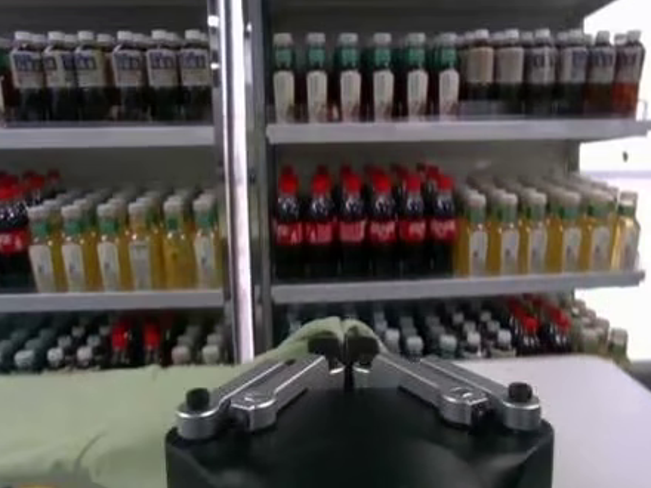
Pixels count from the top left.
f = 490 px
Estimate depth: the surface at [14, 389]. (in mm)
Roughly 544mm from the viewpoint.
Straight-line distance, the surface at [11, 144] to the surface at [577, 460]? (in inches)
My estimate is 45.5in.
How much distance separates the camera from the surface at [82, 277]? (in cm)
Around 109.5cm.
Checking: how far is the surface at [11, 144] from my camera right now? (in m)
That's 1.043m.
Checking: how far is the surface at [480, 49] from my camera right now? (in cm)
Looks like 107.5cm.
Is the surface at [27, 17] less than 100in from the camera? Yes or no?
yes
